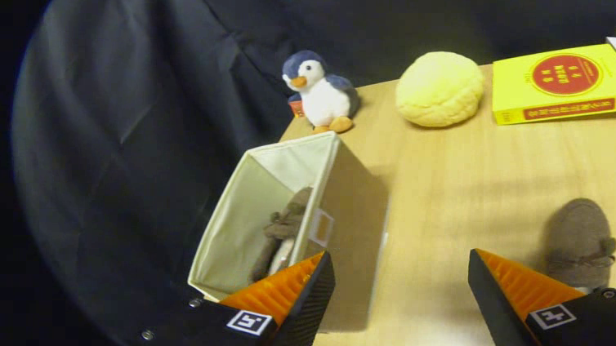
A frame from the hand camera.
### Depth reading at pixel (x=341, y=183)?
321 mm

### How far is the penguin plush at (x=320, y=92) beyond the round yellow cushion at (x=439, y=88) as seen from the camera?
208 mm

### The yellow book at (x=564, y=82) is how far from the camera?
257 mm

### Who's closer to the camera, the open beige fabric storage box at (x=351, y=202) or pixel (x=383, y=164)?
the open beige fabric storage box at (x=351, y=202)

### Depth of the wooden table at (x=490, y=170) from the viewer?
330 mm

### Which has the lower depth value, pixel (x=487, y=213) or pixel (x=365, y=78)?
pixel (x=487, y=213)

